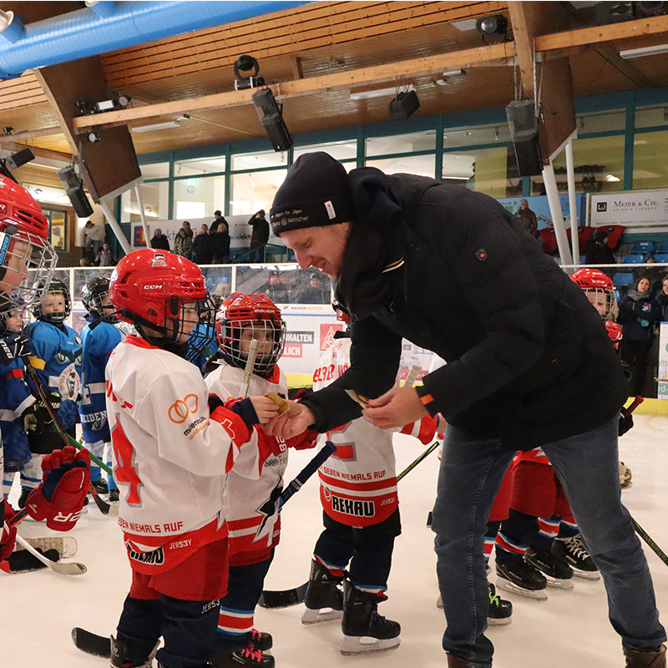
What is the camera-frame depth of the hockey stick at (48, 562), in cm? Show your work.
Edges: (15, 539), (85, 572)
Actual size parallel to the image plane ≈ 34.9 cm
Size in the image = √((85 - 15)² + (572 - 539)²) = 77 px
Focal length ≈ 670 px
Depth = focal length × actual size / size in the image = 670 × 34.9 / 77 = 303.7 cm
